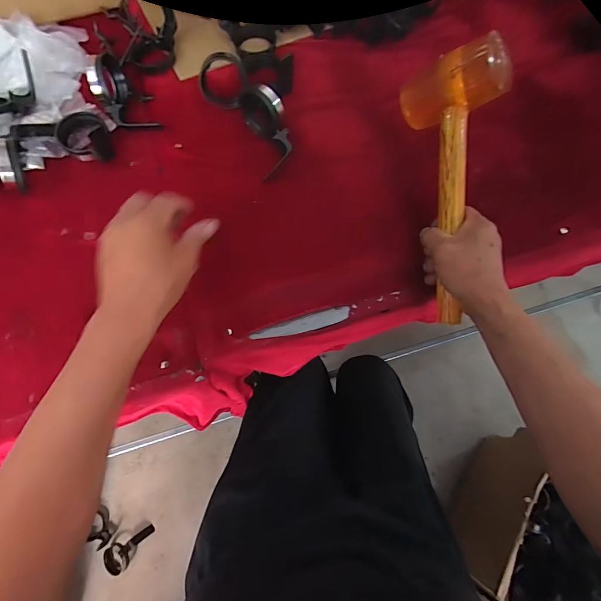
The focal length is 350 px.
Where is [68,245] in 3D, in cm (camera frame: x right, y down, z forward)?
(-31.9, -7.5, 48.6)

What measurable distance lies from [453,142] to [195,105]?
0.40 metres

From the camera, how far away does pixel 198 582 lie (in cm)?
45.5

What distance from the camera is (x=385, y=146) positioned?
54.7 centimetres

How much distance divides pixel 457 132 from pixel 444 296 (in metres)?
0.20

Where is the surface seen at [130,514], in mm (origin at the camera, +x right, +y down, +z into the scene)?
(-467, 586, 969)

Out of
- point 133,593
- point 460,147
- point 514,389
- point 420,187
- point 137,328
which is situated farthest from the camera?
point 133,593

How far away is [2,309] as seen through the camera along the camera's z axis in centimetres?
44.6

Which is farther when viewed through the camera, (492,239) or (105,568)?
(105,568)

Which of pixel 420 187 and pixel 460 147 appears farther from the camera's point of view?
pixel 420 187

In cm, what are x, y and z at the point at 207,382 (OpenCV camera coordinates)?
(-11.6, 10.2, 43.9)

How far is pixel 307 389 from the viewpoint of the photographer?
628 mm

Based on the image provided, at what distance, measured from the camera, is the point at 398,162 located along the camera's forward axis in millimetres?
536

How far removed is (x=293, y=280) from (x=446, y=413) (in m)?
0.92

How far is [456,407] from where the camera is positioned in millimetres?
1108

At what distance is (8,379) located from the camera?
1.383ft

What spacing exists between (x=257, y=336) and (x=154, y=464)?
2.618ft

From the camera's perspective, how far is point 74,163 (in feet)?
1.74

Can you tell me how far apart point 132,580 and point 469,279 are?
1.10 m

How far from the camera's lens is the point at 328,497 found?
0.51 metres

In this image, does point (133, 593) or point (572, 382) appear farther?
point (133, 593)

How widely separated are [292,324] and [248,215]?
17.0cm

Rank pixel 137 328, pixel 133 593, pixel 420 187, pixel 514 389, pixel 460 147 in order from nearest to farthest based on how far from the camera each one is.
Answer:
1. pixel 137 328
2. pixel 514 389
3. pixel 460 147
4. pixel 420 187
5. pixel 133 593
